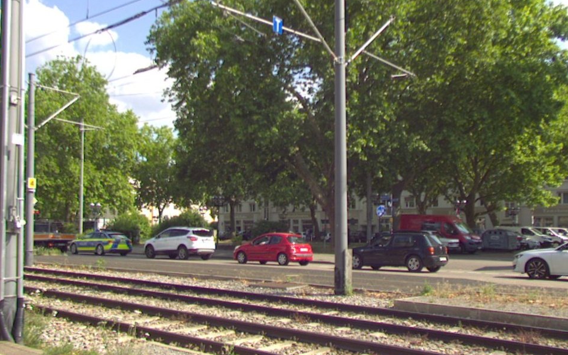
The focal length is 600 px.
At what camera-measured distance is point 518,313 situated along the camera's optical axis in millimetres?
10610

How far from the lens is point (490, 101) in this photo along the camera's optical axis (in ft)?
142

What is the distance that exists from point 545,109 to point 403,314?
31.9 m

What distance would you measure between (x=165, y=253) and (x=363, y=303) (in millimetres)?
19667

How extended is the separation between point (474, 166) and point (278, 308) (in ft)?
185

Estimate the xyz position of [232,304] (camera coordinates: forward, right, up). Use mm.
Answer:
(11922, -1050, -2497)

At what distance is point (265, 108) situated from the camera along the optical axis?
32.7 metres

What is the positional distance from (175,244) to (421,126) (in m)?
21.2

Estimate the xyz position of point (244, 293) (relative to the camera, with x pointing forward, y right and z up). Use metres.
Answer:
(14.98, -1.02, -2.86)

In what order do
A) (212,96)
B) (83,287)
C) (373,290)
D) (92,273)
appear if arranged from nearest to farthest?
(373,290)
(83,287)
(92,273)
(212,96)

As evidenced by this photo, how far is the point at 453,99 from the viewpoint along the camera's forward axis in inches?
1504

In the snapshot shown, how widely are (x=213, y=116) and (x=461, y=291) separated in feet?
76.2

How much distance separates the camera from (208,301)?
12.3 m

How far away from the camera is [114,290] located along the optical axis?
14.4 meters

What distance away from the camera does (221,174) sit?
40471 millimetres

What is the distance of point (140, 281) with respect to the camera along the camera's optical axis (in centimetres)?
1808

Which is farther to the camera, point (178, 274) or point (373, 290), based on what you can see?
point (178, 274)

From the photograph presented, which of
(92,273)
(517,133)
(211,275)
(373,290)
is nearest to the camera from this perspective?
(373,290)

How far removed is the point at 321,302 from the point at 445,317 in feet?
10.1

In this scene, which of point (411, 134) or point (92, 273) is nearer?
point (92, 273)

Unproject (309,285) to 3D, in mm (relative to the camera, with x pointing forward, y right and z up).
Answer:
(15293, 639, -2727)

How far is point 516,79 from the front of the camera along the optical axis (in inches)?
1515
